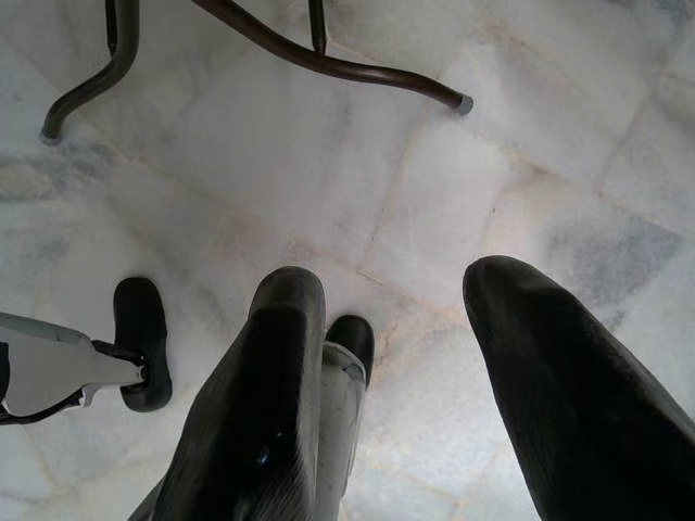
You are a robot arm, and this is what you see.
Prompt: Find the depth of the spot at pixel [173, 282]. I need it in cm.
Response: I'd say 66 centimetres.

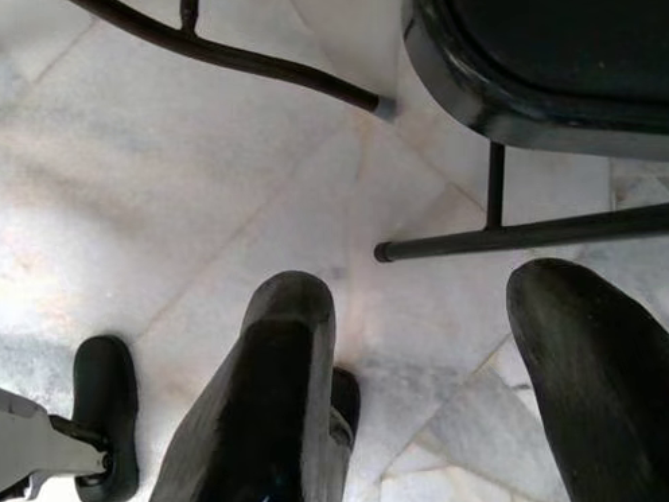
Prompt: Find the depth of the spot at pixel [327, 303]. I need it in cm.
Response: I'd say 10 centimetres.

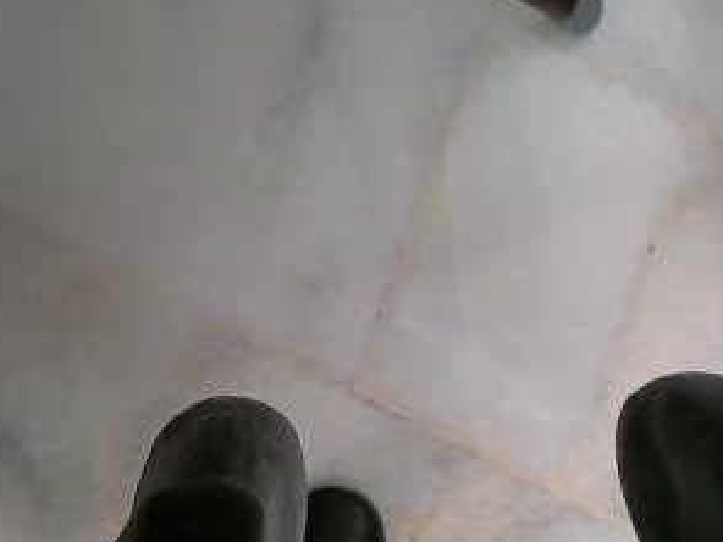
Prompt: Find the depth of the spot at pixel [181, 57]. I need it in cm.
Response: I'd say 67 centimetres.

